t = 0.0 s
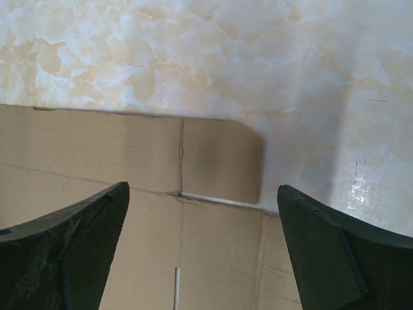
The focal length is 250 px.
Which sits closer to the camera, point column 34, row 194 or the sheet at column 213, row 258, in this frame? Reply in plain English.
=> From the camera's viewpoint, the closer of point column 34, row 194 and the sheet at column 213, row 258 is the sheet at column 213, row 258.
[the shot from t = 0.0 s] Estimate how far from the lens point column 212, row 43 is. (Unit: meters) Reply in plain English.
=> Point column 212, row 43 is at a depth of 0.171 meters.
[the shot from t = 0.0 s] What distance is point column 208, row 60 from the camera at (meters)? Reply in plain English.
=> Point column 208, row 60 has a depth from the camera of 0.173 meters.
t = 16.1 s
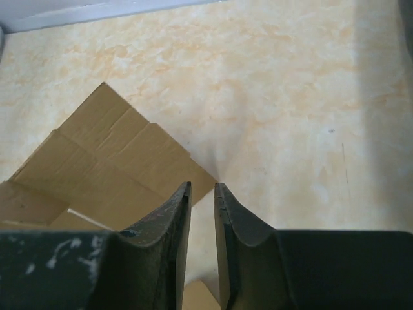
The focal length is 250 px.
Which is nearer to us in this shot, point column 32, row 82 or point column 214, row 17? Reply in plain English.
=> Out of point column 32, row 82 and point column 214, row 17, closest to the camera is point column 214, row 17.
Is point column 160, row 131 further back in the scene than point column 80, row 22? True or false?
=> false
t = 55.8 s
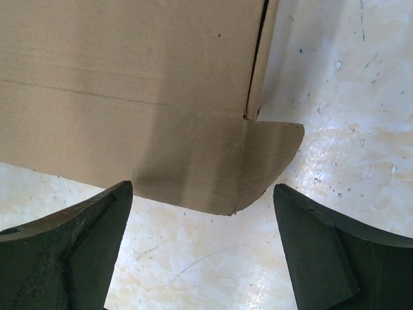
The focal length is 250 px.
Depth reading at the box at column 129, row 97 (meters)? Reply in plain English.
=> The camera's distance to the box at column 129, row 97 comes out to 0.138 meters.
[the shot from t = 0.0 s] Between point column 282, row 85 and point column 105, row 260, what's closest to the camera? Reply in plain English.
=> When point column 282, row 85 and point column 105, row 260 are compared by distance to the camera, the closer is point column 105, row 260.
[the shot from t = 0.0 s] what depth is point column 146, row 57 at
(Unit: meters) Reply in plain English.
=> Point column 146, row 57 sits 0.188 meters from the camera.
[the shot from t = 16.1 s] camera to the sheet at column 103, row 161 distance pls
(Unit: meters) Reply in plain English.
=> The sheet at column 103, row 161 has a depth from the camera of 0.246 meters.
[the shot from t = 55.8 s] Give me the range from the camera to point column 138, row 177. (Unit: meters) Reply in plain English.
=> Point column 138, row 177 sits 0.150 meters from the camera.
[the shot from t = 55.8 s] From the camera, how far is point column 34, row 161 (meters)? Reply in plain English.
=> The image puts point column 34, row 161 at a depth of 0.176 meters.
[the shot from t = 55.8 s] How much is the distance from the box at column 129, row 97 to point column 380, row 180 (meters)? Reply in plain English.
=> The 3D distance between the box at column 129, row 97 and point column 380, row 180 comes to 0.181 meters.
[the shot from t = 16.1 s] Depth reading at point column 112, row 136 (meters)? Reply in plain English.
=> Point column 112, row 136 is at a depth of 0.238 meters.
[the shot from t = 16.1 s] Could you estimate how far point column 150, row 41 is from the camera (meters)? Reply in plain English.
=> From where the picture was taken, point column 150, row 41 is about 0.434 meters away.
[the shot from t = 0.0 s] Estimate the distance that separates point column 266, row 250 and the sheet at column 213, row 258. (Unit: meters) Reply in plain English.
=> From point column 266, row 250 to the sheet at column 213, row 258 it is 0.042 meters.
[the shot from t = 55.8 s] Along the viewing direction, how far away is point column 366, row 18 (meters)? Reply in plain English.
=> Along the camera's viewing axis, point column 366, row 18 is 0.157 meters out.
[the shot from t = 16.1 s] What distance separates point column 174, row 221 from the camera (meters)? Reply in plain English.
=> The camera sees point column 174, row 221 at a depth of 0.092 meters.
